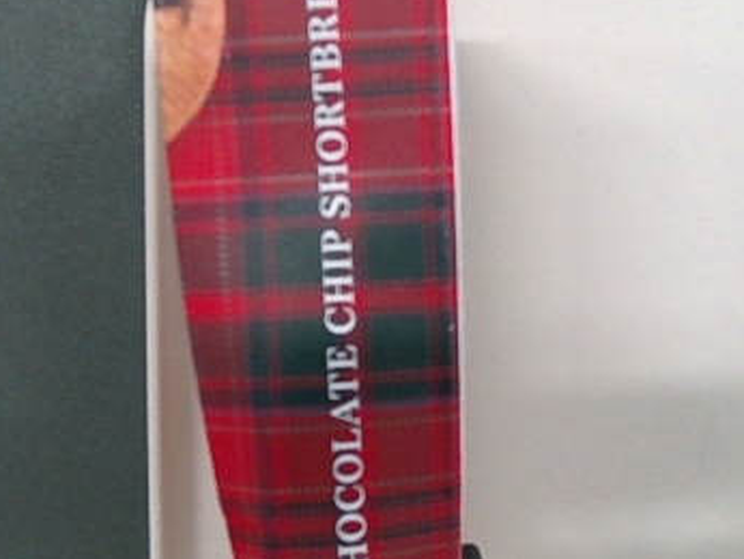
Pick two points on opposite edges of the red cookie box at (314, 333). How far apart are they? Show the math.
True size ~ 3.5 cm
Edges: (189, 339), (458, 328)
Apparent size = sqrt((458 - 189)**2 + (339 - 328)**2) = 269 px
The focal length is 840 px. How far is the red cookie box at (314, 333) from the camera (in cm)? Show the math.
Depth = focal length * true size / apparent size = 840 * 3.5 / 269 = 10.9 cm
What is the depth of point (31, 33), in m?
0.200
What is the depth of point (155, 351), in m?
0.209
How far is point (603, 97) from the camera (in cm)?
21.8
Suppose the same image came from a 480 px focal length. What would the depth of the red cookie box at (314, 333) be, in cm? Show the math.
Depth = focal length * true size / apparent size = 480 * 3.5 / 269 = 6.2 cm
